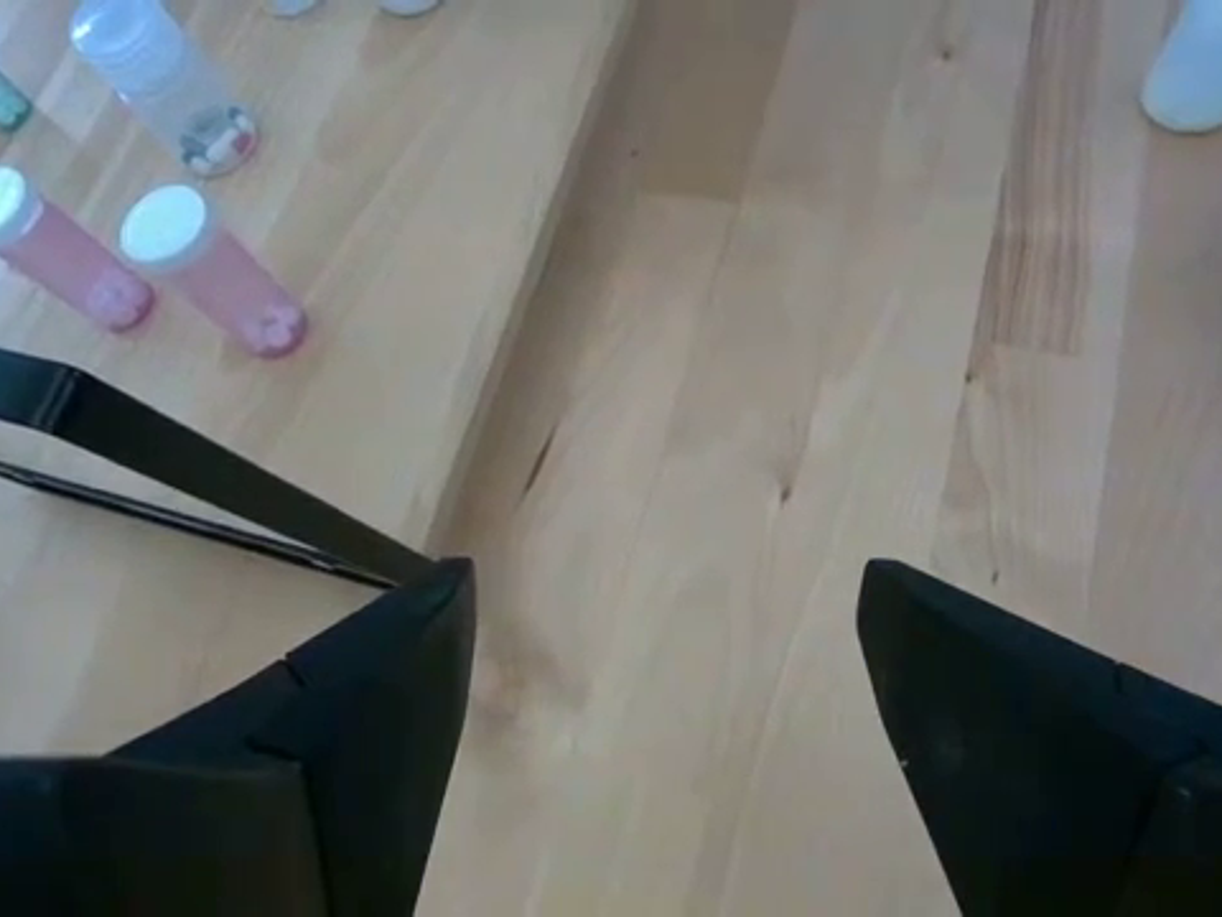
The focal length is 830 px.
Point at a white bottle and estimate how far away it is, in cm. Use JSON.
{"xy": [133, 42], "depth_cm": 27.1}
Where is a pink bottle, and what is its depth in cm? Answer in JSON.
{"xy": [8, 220], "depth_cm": 24.8}
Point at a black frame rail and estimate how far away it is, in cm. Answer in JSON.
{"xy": [8, 385], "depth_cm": 12.8}
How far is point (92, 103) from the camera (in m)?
0.421
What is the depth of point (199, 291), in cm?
24.9
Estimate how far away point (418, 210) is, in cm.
29.7
